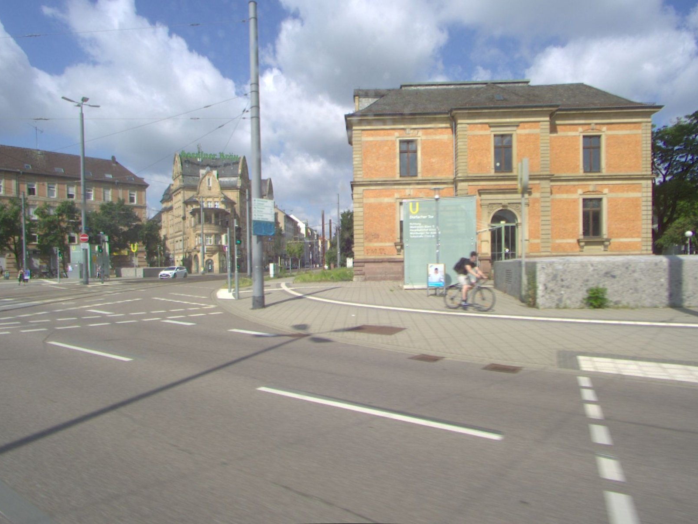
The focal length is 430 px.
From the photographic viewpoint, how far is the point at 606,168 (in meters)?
28.9

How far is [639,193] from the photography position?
94.3 ft

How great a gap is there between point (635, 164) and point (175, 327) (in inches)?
1207

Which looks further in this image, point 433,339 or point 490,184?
point 490,184

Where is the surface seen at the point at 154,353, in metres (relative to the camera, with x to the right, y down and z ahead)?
(-3.50, 1.58, 7.67)

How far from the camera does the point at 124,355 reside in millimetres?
7369

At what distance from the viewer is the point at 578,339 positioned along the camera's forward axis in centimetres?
852

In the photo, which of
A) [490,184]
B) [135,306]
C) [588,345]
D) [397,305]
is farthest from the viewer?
[490,184]

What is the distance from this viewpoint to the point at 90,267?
54134mm

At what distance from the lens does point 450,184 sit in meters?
29.2

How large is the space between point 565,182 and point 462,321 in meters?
22.5

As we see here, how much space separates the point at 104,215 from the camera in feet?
213

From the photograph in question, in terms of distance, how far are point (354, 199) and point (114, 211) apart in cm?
5033

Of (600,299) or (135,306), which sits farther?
(135,306)

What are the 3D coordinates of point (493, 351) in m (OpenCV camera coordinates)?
(2.63, 1.57, 7.80)

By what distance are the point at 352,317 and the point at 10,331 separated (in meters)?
8.20

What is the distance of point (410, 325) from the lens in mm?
10646

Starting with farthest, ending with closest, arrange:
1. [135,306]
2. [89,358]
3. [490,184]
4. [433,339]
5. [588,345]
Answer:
[490,184]
[135,306]
[433,339]
[588,345]
[89,358]

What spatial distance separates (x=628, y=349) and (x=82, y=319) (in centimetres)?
1327

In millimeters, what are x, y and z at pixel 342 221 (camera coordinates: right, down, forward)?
(-1160, -6687, 73373)

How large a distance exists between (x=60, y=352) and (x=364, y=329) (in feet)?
20.5

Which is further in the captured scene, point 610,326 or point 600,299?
point 600,299

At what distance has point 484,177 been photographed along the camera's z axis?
2821cm
